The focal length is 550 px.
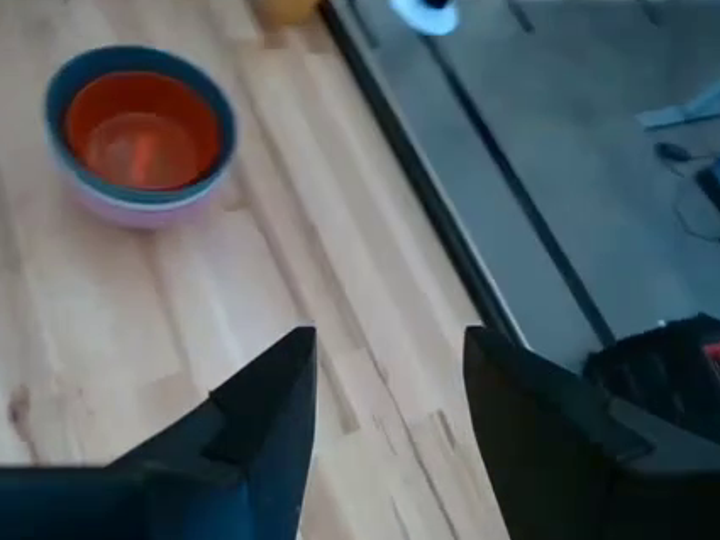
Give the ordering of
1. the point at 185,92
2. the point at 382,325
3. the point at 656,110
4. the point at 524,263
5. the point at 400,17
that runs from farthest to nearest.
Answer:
the point at 656,110, the point at 400,17, the point at 524,263, the point at 382,325, the point at 185,92

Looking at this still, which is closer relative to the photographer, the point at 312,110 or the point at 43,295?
the point at 43,295

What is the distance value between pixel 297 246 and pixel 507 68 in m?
1.935

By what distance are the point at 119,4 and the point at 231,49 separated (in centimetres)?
13.0

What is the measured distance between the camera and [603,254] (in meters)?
1.966

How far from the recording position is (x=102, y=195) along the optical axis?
1.368 feet

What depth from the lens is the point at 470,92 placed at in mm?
2043

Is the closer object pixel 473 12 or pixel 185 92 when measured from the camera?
pixel 185 92

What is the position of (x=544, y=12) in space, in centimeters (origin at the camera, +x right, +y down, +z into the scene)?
(84.0, -117.5, 250.1)

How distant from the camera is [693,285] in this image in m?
2.108

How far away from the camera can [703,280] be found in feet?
7.044

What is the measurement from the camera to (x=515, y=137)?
6.684ft

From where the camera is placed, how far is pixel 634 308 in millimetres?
1919

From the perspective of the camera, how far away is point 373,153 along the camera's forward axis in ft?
2.144

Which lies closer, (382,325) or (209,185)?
(209,185)

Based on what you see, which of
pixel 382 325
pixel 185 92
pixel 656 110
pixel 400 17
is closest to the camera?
pixel 185 92

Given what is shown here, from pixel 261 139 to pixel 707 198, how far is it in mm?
2396

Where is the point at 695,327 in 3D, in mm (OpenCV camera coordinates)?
(841, 144, 1399)

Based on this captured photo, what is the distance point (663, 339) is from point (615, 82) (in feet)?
4.869

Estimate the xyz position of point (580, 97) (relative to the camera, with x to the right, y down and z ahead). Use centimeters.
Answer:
(92.0, -72.4, 231.0)

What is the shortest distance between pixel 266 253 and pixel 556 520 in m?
0.487

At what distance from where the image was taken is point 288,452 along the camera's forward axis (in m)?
0.075

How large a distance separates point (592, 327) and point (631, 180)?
751 mm
